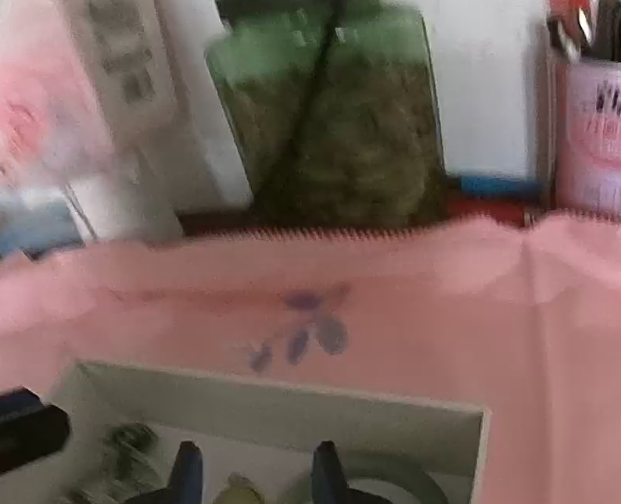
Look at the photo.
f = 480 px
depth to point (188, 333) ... 26 cm.
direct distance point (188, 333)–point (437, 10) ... 25 cm.
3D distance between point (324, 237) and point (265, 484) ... 12 cm.
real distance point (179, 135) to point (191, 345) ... 18 cm.
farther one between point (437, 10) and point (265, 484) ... Point (437, 10).
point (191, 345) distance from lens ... 26 cm.
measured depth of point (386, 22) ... 21 cm.
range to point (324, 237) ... 24 cm.
